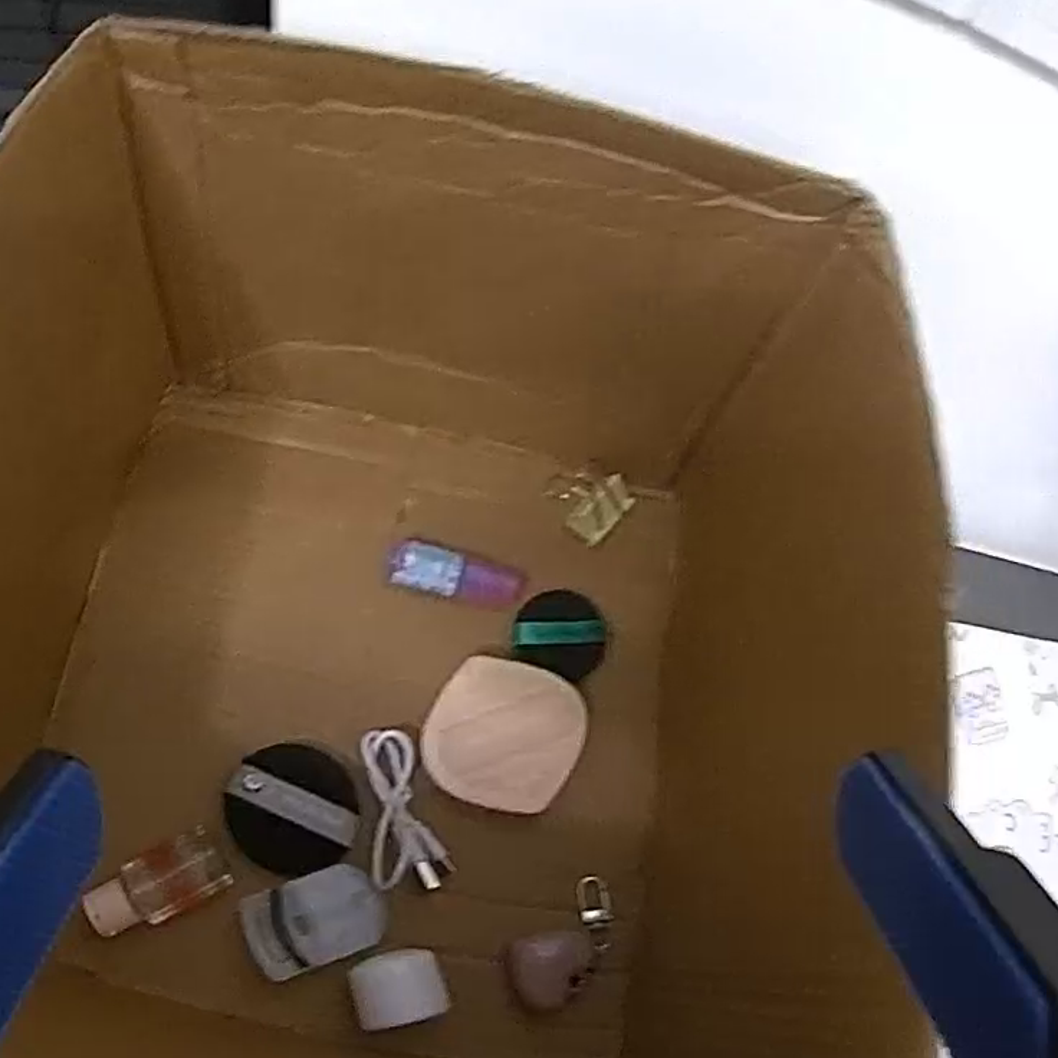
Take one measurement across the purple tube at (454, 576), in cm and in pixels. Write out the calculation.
Real size ≈ 5.8 cm
Edges: (388, 555), (518, 597)
Size in pixels = √((518 - 388)² + (597 - 555)²) = 137 px
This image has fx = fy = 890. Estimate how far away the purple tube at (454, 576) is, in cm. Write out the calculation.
Distance from the camera = focal length × real size / size in pixels = 890 × 5.8 / 137 = 37.7 cm
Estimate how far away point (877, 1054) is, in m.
0.15
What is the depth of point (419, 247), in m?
0.32
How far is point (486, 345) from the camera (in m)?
0.36
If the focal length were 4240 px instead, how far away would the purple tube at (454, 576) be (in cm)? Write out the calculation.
Distance from the camera = focal length × real size / size in pixels = 4240 × 5.8 / 137 = 179.5 cm
